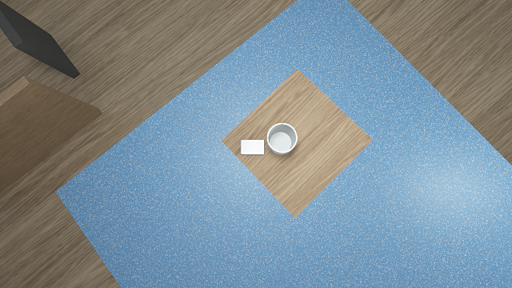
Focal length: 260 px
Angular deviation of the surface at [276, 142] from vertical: 90°
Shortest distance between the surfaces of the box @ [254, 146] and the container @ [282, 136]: 0.5 inches
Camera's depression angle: 82°
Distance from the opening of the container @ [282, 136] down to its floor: 3.9 inches
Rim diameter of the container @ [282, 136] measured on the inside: 3.0 inches
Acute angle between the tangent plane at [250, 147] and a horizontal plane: 0°
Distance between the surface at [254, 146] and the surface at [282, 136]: 3.7 inches
